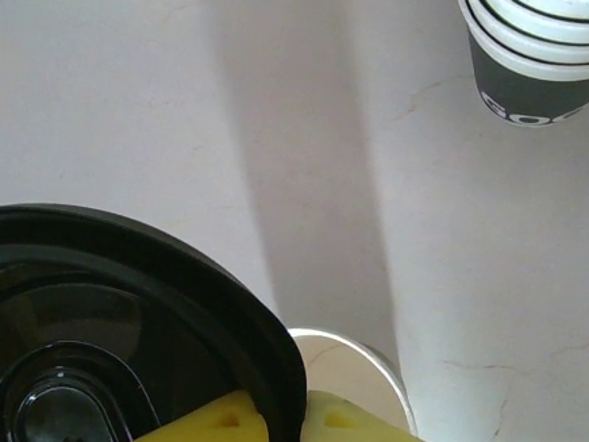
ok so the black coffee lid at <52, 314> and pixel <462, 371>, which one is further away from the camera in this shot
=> Pixel <462, 371>
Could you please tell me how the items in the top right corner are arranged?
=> Stacked inside one another
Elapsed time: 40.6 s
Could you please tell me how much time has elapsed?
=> 40.6 s
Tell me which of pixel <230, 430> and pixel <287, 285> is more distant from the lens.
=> Pixel <287, 285>
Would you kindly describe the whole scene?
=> A yellow two-fingered gripper is at the bottom edge, next to a round black plastic lid in the lower left. A white-rimmed paper cup is partly visible behind the gripper, and a stack of dark paper cups with white rims sits in the top right. They are on a pale surface with faint veins and a broad shadow across it.
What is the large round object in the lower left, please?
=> A black plastic lid
